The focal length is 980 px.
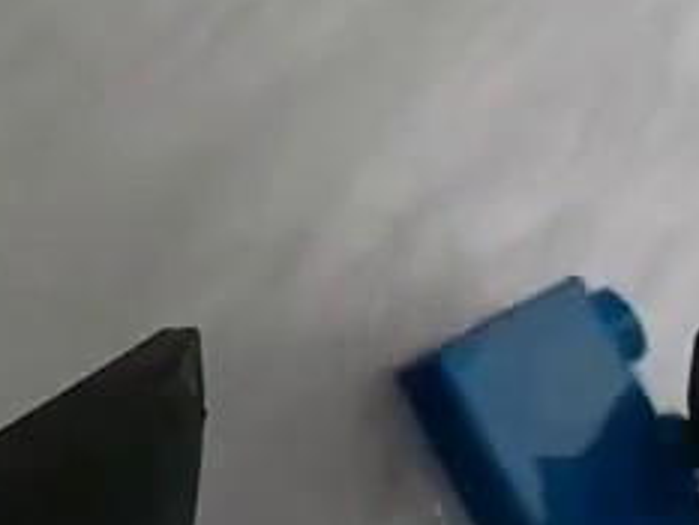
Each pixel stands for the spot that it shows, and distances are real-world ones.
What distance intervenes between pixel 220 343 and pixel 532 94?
0.058 metres

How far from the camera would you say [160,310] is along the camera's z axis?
13.4 cm

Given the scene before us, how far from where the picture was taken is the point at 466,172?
14.1cm

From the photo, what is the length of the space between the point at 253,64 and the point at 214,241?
0.027 metres

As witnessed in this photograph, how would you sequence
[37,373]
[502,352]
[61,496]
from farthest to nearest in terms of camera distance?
[37,373] → [502,352] → [61,496]

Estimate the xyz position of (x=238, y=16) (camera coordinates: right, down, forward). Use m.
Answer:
(-0.016, -0.036, 0.142)

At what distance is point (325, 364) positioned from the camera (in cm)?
13.5

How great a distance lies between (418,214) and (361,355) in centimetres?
2.2

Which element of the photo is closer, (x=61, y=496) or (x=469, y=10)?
(x=61, y=496)

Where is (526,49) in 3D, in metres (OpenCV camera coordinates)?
(0.026, -0.032, 0.144)

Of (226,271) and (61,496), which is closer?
(61,496)

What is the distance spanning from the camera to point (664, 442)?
0.342 feet

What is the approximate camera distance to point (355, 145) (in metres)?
0.140

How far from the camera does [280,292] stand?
13.6 cm

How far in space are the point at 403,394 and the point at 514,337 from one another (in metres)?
0.034

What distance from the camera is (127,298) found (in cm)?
13.4

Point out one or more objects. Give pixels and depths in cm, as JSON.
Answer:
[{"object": "small blue block", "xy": [568, 463], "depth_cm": 10.2}]

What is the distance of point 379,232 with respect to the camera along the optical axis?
0.138 m
